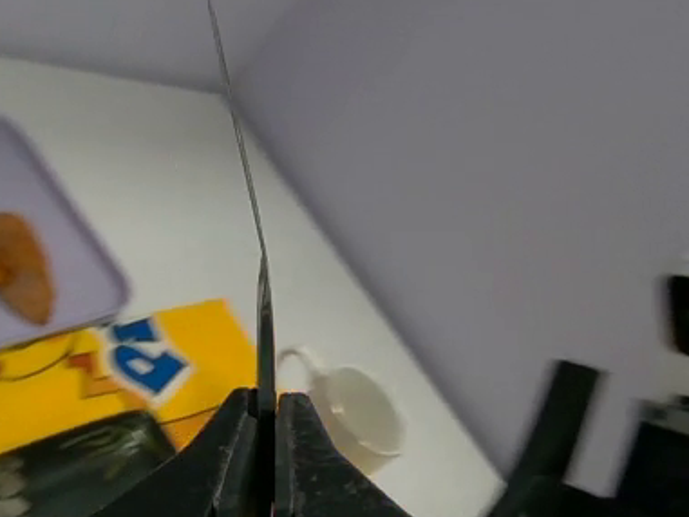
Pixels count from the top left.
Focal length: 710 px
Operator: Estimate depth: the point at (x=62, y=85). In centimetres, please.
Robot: 75.0 cm.
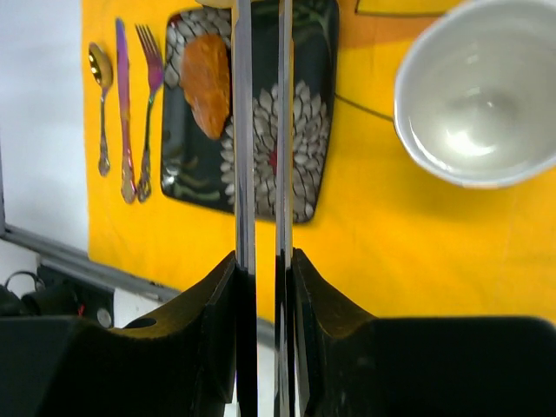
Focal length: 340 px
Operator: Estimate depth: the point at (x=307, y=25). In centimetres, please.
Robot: 28.5 cm.
